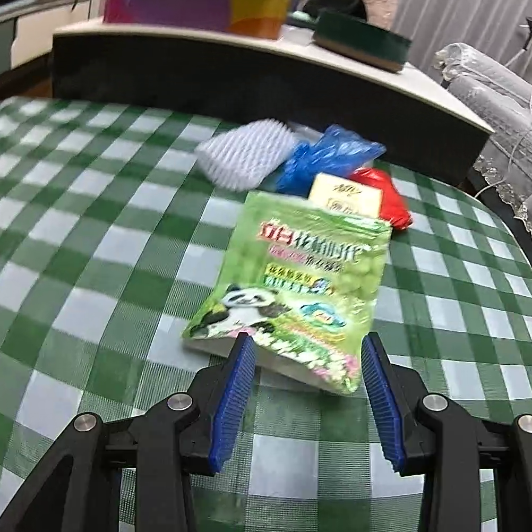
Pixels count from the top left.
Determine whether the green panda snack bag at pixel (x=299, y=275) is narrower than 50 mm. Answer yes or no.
No
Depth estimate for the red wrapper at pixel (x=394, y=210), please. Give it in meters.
0.278
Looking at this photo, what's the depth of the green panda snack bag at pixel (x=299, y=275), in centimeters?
19.9
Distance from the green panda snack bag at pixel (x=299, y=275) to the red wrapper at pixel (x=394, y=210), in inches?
4.9
